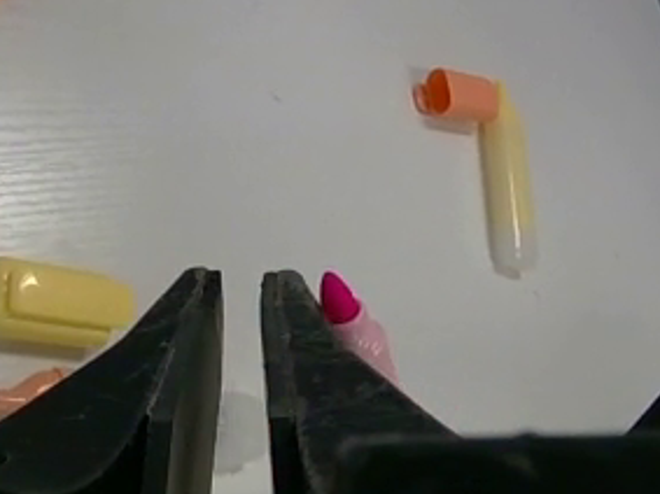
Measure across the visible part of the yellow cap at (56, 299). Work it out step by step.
True span ≈ 2.3 cm
Opposite edges: (51, 343), (60, 266)
Span in pixels = √((60 − 51)² + (343 − 266)²) = 78 px
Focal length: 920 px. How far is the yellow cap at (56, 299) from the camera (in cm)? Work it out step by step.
Depth = focal length × true span / span in pixels = 920 × 2.3 / 78 = 27.1 cm
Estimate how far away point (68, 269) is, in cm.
27.8
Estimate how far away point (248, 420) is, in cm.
30.8
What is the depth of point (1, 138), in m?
0.29
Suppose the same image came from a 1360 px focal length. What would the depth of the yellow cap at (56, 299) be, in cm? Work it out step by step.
Depth = focal length × true span / span in pixels = 1360 × 2.3 / 78 = 40.1 cm
